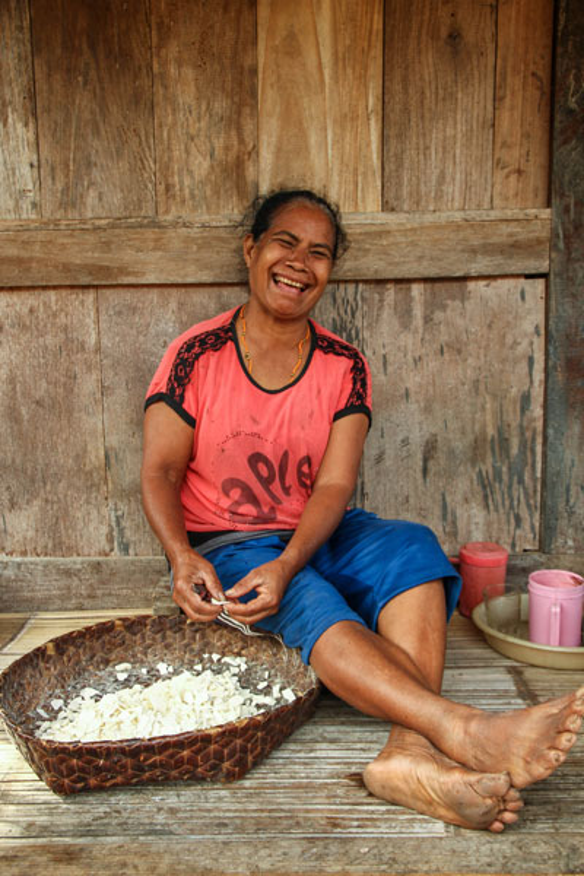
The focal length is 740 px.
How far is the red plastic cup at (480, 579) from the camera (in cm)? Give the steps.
Opposite edges: (468, 542), (468, 617)
Real span ~ 26.8 cm
Span in the image = 617 - 542 = 75 px
Distance from the camera = focal length * real span / span in the image = 740 * 26.8 / 75 = 264.4 cm
